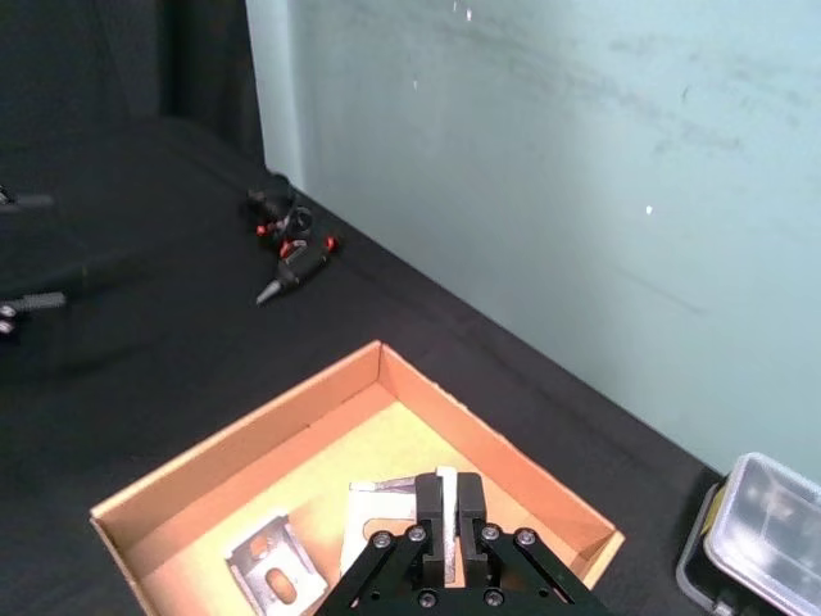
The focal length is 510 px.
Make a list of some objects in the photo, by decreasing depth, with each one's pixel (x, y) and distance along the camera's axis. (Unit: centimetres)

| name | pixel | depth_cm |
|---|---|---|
| cardboard box | [370, 415] | 36.8 |
| clear plastic container | [765, 533] | 27.9 |

